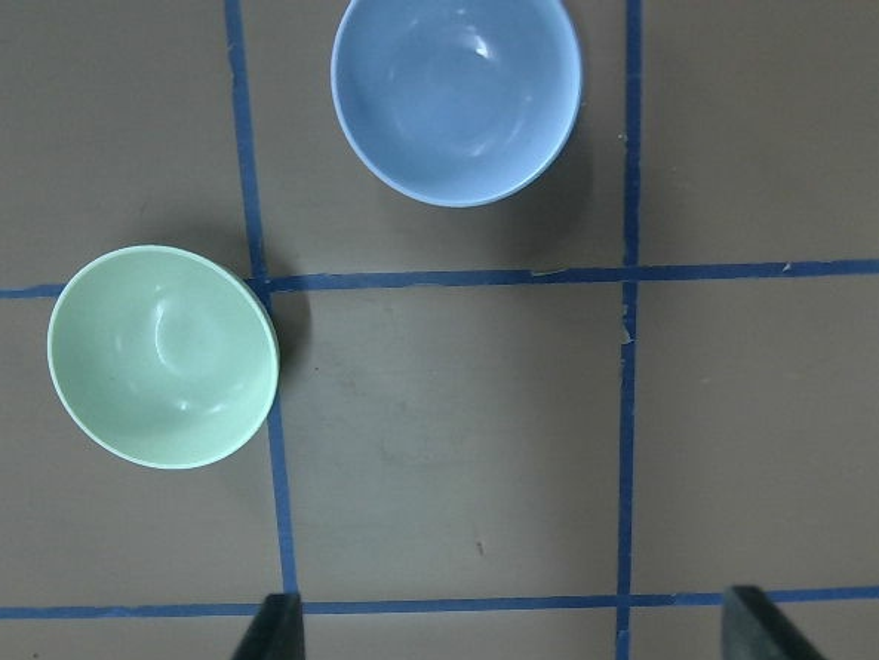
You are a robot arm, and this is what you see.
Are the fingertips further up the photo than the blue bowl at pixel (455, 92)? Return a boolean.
False

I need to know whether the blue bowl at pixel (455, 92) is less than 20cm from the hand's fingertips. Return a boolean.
False

